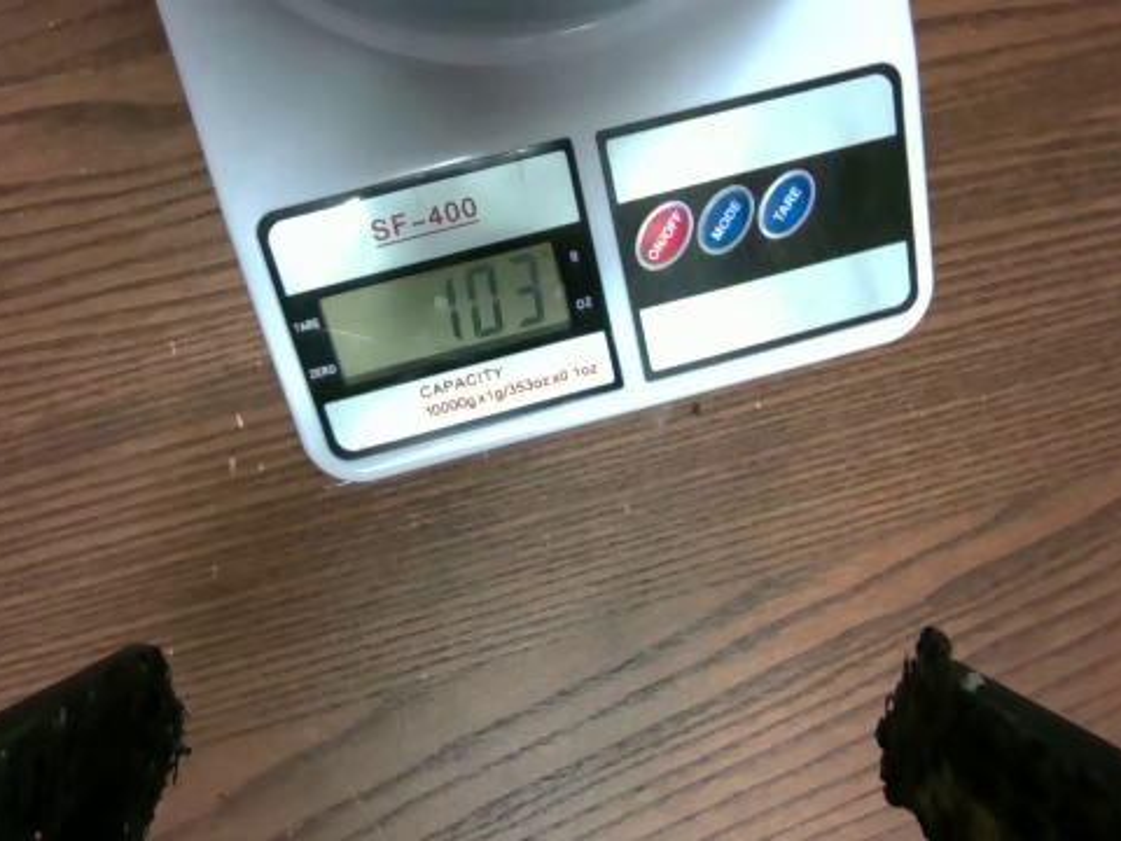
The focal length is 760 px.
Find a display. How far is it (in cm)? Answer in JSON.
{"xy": [456, 311], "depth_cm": 16.6}
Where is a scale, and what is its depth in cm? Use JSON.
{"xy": [575, 197], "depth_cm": 16.2}
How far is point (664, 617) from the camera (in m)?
0.202
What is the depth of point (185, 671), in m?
0.192
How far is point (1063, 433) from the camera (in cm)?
20.5
